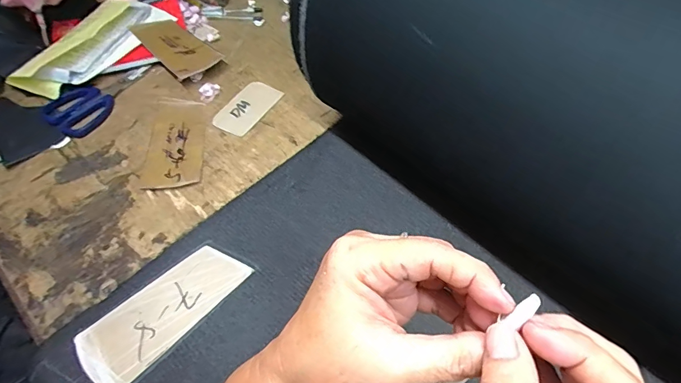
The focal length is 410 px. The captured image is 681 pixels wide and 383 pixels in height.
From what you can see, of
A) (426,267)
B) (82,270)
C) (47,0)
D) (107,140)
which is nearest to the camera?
(426,267)

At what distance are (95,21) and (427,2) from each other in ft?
1.774

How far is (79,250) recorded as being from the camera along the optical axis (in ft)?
1.493

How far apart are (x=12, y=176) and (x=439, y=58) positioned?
537 mm

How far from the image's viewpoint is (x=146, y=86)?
0.618 m

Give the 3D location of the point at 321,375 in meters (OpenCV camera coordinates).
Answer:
(-0.008, 0.079, 0.178)

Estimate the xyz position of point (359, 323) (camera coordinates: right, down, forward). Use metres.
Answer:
(0.008, 0.056, 0.175)

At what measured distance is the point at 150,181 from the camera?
1.661 ft

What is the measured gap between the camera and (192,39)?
650mm

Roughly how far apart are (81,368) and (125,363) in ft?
0.131

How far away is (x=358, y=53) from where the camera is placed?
0.443 meters

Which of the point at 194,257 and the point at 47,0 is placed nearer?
the point at 194,257

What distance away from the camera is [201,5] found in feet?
2.324

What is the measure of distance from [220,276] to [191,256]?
0.043 m

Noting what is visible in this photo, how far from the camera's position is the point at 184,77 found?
0.587 m

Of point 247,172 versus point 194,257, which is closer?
point 194,257

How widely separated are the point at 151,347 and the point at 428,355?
313mm

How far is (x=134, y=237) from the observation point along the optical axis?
0.463 m

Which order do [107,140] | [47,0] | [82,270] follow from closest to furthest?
[82,270], [107,140], [47,0]

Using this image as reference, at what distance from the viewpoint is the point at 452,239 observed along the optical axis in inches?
17.72

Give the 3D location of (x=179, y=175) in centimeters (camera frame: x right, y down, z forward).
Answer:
(-19.9, -2.0, 51.2)

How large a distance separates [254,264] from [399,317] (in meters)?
0.261

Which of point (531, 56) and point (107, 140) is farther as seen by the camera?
point (107, 140)
